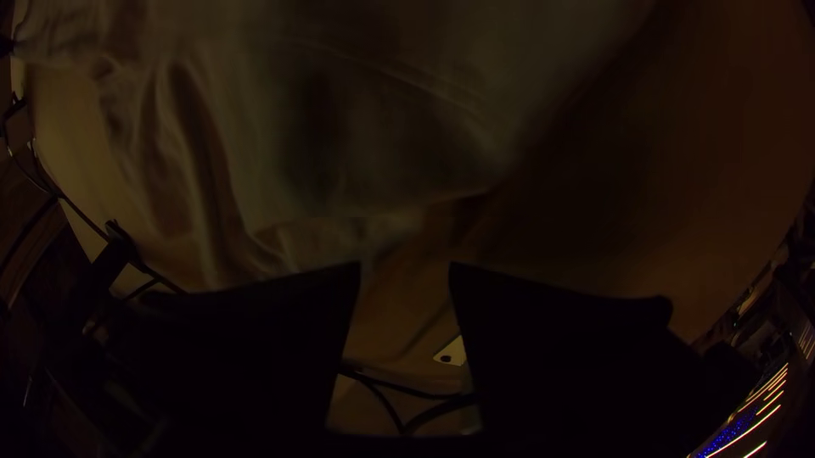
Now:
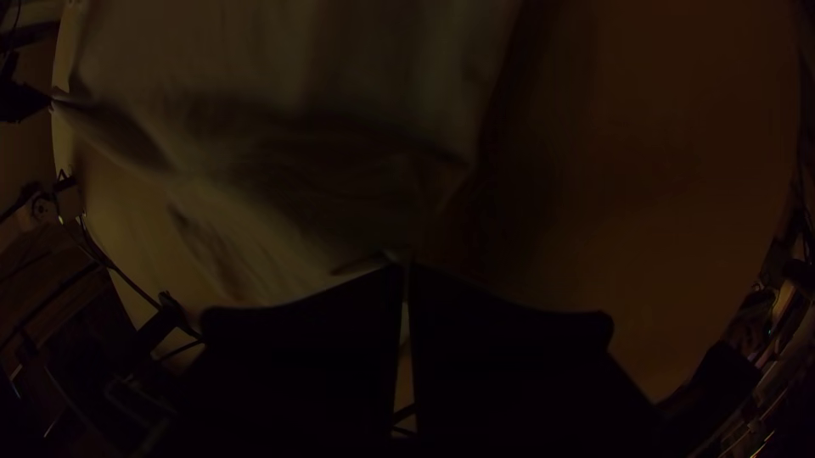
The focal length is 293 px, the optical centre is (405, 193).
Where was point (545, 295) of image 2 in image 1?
[637, 241]
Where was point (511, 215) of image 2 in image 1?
[646, 129]
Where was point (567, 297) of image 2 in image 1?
[653, 246]
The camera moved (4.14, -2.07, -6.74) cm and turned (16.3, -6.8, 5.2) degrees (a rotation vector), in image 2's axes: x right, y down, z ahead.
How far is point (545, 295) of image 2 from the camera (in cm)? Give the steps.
In image 1: (637, 241)
Lens distortion: too large to triangulate
Depth by eye ≈ 14.8 cm
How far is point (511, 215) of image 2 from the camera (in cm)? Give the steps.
In image 1: (646, 129)
Lens distortion: too large to triangulate
Depth by eye ≈ 13.8 cm
